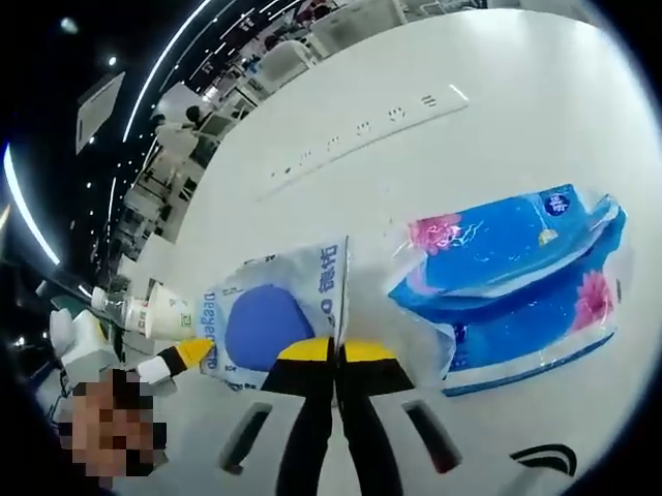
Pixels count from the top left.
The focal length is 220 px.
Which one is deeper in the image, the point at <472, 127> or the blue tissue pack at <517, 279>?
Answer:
point at <472, 127>
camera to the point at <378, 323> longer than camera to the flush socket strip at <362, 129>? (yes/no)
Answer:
No
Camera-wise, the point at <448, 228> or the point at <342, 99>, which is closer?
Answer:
point at <448, 228>
